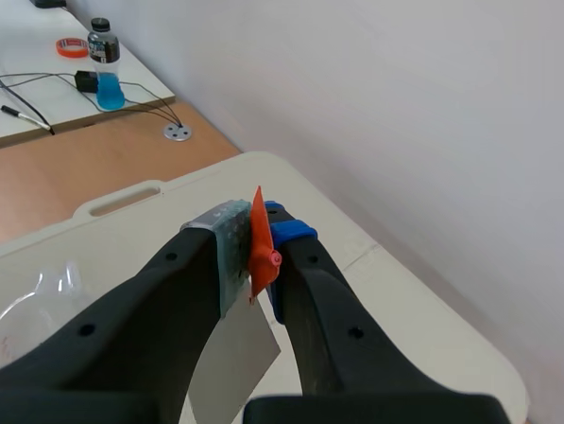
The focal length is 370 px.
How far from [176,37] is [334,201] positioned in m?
0.631

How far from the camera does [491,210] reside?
55.1 cm

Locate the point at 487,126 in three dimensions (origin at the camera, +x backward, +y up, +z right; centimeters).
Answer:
(-50.7, 12.0, 28.9)

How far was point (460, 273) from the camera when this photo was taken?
2.088ft

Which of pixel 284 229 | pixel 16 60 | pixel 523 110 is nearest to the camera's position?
pixel 284 229

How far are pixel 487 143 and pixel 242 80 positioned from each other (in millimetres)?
560

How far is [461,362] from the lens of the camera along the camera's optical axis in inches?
18.13

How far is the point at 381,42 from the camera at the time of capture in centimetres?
57.4

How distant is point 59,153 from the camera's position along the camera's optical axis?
2.805 feet

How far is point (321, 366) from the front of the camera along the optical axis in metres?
0.068

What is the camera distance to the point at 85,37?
119.2cm

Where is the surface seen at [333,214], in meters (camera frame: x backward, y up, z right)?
(-0.590, -0.004, 0.081)

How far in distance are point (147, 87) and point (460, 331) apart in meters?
1.006

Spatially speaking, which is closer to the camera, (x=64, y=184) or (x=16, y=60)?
(x=64, y=184)

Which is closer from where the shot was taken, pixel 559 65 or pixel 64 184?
pixel 559 65

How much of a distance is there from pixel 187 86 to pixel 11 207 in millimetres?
540

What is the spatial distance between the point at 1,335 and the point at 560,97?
0.681m

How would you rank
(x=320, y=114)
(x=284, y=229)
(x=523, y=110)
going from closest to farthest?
1. (x=284, y=229)
2. (x=523, y=110)
3. (x=320, y=114)

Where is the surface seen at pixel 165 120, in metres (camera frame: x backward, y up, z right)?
(-1.009, 0.249, -0.316)

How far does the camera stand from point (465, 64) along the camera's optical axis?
0.496m

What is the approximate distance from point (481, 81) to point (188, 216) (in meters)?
0.446

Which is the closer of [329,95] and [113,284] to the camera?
[113,284]

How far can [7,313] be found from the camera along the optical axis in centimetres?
39.6
